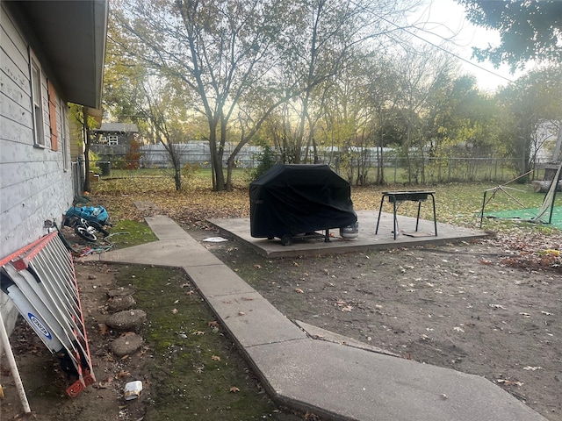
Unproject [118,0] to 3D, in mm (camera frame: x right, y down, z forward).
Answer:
(-6455, -8335, 15602)

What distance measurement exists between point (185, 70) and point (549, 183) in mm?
17445

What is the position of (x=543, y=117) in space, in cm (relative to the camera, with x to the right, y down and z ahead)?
(1617, -571, 2428)

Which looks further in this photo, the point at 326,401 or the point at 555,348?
the point at 555,348

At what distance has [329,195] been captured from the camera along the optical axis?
7.42m

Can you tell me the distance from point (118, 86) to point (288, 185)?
50.0 ft

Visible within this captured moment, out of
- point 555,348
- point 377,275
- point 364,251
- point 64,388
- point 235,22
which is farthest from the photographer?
point 235,22

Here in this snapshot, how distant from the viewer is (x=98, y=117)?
1812 centimetres

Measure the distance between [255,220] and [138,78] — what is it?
13092mm

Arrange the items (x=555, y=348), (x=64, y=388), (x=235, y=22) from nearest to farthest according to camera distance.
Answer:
(x=64, y=388), (x=555, y=348), (x=235, y=22)

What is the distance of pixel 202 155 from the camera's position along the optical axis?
99.7ft

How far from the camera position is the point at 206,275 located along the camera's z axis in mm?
5660

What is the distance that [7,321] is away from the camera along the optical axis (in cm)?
343

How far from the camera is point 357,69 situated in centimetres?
1781

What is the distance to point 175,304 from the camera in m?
4.62

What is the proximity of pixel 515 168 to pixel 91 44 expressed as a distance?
87.5 feet

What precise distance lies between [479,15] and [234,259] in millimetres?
5735

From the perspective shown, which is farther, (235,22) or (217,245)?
(235,22)

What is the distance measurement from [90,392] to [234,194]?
50.8 ft

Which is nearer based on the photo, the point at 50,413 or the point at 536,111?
the point at 50,413

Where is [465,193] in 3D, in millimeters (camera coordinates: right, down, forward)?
(8906, -825, 18969)

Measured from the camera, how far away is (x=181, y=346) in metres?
3.59

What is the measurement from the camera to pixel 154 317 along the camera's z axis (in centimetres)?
424
